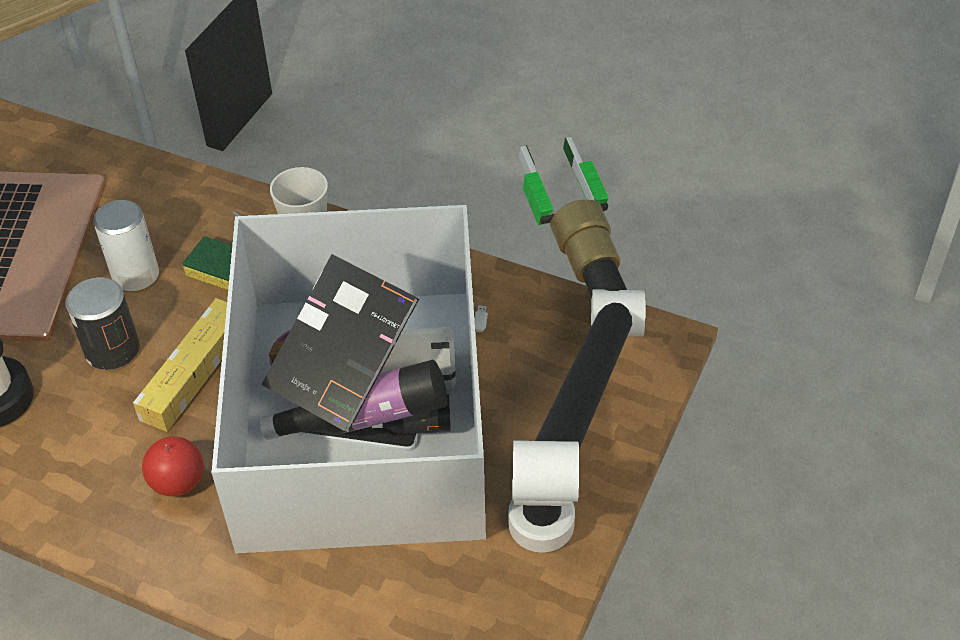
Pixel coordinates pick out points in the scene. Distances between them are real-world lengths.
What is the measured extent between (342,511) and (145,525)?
0.26 meters

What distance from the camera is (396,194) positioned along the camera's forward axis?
3.06m

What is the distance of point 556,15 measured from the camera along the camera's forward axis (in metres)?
3.48

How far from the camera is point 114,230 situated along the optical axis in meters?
1.80

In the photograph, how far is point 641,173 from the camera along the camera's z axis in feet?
10.14

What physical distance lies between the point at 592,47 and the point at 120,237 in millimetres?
1859

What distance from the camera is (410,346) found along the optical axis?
1708mm

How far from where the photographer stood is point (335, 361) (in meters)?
1.63

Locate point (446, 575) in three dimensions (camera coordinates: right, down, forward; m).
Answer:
(-0.039, 0.301, 1.584)

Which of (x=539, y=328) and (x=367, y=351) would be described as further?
(x=539, y=328)

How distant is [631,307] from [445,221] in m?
0.27

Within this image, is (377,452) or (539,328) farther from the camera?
(539,328)

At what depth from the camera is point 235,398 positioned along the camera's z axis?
1639mm

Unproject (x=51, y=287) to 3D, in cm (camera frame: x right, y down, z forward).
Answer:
(-59.9, -4.5, 188.0)

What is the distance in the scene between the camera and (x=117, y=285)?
1.75m

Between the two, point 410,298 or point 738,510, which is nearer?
point 410,298

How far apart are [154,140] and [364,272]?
1688 mm
